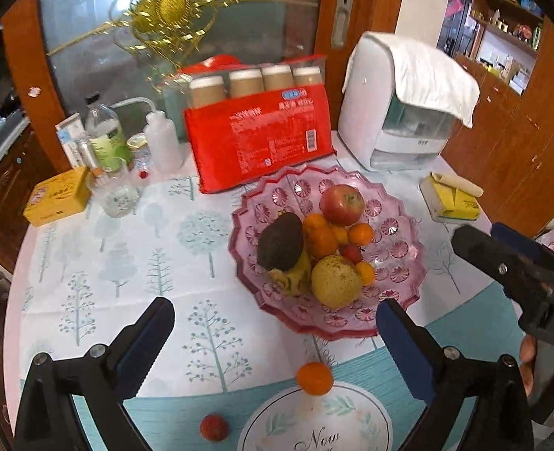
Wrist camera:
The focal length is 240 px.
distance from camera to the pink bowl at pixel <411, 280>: 28.0 centimetres
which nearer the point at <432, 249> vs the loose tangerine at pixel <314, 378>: The loose tangerine at pixel <314, 378>
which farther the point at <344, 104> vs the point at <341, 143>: The point at <341, 143>
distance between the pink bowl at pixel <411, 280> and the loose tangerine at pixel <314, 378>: 17.7 centimetres
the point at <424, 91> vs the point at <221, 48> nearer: The point at <424, 91>
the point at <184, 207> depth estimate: 40.3 centimetres
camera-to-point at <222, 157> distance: 37.2 centimetres
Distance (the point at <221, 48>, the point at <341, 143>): 35.6 centimetres
